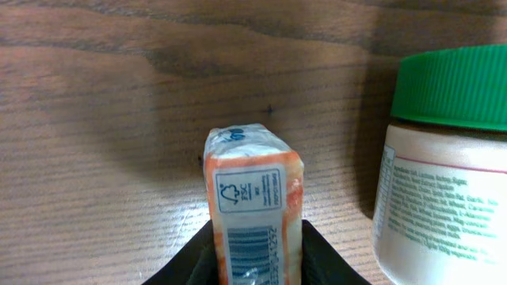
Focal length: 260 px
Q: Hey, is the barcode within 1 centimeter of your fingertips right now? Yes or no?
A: No.
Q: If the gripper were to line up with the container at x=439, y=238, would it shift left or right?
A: The container at x=439, y=238? right.
